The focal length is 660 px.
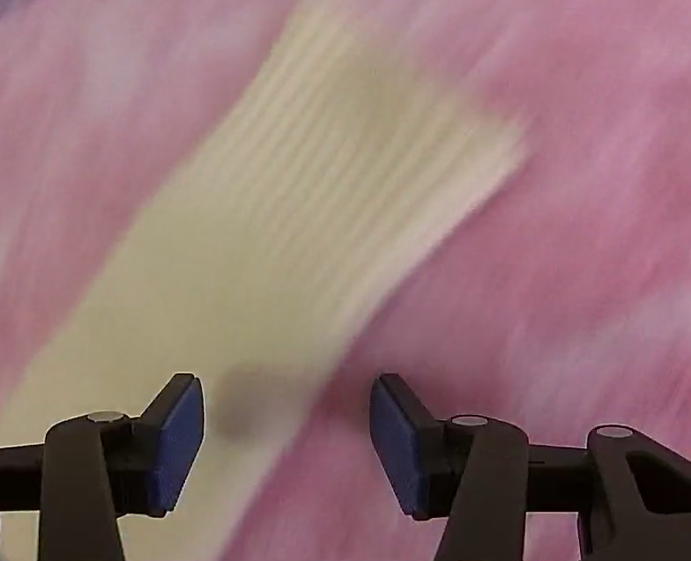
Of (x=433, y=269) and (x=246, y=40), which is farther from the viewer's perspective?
(x=246, y=40)

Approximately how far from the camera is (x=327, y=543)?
16.5 cm

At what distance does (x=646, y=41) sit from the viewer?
0.14 metres

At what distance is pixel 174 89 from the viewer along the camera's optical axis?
22.1 cm

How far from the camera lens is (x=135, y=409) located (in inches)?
8.28

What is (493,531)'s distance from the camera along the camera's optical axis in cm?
6.9

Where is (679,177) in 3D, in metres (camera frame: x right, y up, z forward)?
(0.075, 0.022, 0.130)

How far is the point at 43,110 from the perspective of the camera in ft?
0.88

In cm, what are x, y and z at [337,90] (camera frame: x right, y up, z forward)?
(-0.2, 5.4, 18.1)

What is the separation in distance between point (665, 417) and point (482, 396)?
1.69 inches

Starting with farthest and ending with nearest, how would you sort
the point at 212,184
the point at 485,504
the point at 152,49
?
the point at 152,49
the point at 212,184
the point at 485,504

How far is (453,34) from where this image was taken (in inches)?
6.44

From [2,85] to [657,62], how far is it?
0.30m

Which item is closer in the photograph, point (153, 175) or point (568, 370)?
point (568, 370)

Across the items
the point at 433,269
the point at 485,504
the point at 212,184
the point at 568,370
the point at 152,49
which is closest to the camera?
the point at 485,504

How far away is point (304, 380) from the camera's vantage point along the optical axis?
17.6 centimetres

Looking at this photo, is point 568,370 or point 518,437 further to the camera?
point 568,370

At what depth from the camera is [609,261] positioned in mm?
137

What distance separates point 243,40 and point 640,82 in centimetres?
12.8

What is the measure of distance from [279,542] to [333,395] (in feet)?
0.15

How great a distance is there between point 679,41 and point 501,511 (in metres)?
0.12

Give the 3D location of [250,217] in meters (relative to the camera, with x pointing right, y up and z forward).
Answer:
(-0.028, 0.019, 0.194)

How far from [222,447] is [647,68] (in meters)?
0.15
